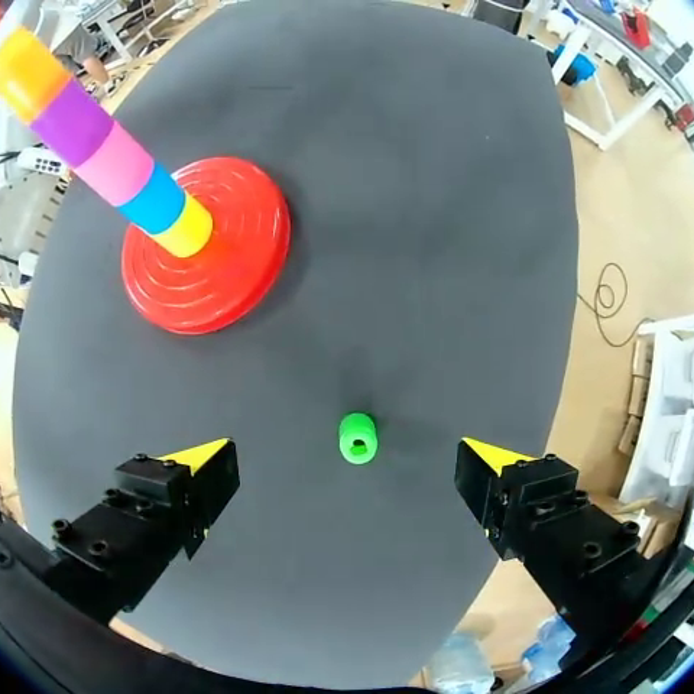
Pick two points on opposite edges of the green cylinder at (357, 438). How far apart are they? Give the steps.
Actual span ~ 2.5 cm
Endpoints: (339, 438), (378, 438)
Span in the image = 378 - 339 = 39 px
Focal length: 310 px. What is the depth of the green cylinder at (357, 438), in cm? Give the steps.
Distance from the camera = focal length * actual span / span in the image = 310 * 2.5 / 39 = 19.9 cm
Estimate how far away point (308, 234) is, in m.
0.253
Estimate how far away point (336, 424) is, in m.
0.240
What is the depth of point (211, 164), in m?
0.235
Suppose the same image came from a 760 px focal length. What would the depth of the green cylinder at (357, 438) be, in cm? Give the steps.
Distance from the camera = focal length * actual span / span in the image = 760 * 2.5 / 39 = 48.7 cm
